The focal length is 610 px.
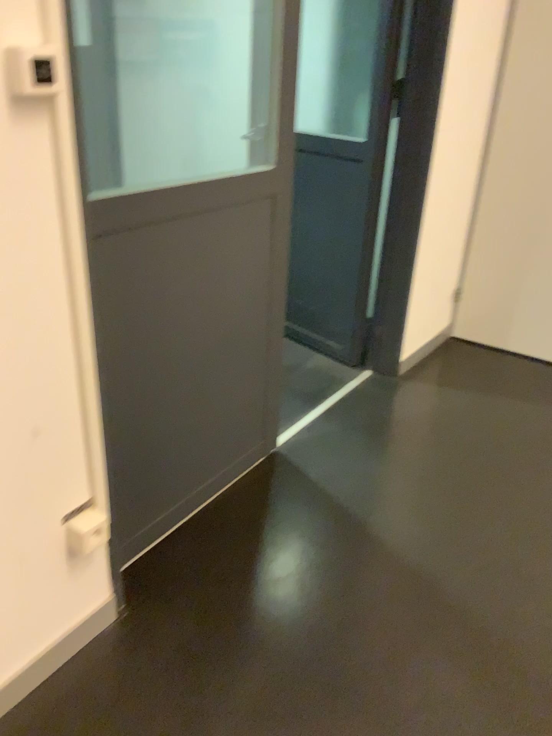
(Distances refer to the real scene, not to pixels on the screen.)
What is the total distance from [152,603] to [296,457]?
819mm

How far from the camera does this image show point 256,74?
166 centimetres

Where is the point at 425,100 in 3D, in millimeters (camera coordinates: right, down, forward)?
(589, -1054, 2441)

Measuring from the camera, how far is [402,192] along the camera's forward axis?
2641 mm

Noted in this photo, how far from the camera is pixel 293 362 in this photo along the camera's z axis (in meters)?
2.97

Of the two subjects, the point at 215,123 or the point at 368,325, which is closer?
the point at 215,123

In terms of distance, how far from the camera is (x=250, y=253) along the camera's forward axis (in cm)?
183

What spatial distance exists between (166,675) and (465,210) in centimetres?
241

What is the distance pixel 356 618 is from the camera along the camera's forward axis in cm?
162

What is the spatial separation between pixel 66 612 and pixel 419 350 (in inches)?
83.6

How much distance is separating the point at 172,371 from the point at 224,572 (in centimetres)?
59

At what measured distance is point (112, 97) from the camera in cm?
127

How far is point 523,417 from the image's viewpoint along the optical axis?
2.63 metres

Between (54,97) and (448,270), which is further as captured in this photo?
(448,270)

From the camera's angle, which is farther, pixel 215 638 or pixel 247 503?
pixel 247 503

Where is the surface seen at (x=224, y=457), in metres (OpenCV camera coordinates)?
(-0.18, 0.30, 2.04)

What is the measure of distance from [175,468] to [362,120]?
185 centimetres

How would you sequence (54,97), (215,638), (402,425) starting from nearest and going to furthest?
(54,97)
(215,638)
(402,425)

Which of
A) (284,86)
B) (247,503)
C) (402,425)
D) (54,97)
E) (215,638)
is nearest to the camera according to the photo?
(54,97)

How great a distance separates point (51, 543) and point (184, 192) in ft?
2.85

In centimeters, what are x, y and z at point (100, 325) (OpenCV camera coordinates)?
(-39, -9, 136)

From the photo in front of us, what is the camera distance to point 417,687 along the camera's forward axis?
144 cm

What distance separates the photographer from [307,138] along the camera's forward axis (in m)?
2.82
